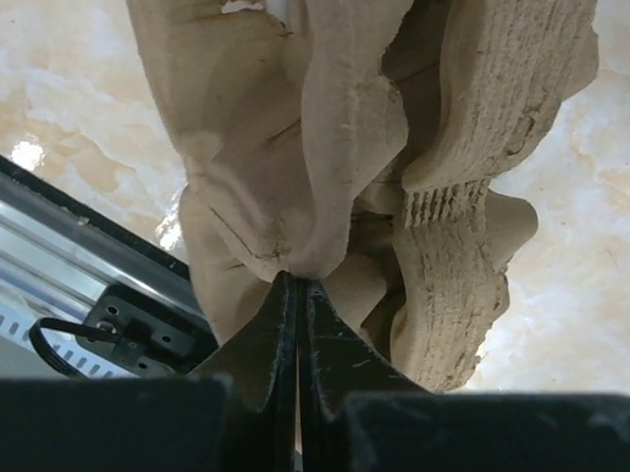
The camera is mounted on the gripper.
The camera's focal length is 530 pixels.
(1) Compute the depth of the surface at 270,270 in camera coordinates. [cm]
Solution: Approximately 14.4 cm.
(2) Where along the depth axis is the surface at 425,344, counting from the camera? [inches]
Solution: Estimated at 7.1 in.
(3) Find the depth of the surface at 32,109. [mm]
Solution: The depth is 260 mm.
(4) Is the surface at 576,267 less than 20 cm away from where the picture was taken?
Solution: no
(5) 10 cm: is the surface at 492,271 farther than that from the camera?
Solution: yes
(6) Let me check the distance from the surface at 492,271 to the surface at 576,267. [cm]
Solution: Estimated: 13.0 cm.
